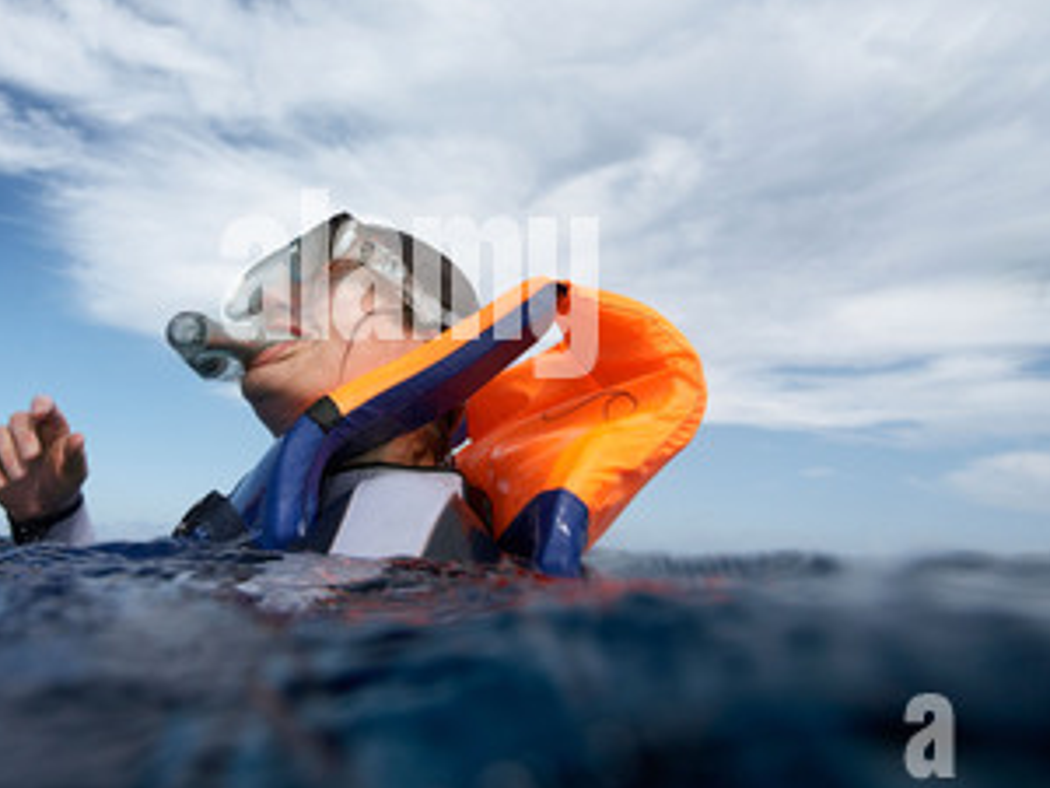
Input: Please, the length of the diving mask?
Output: 26.7 cm
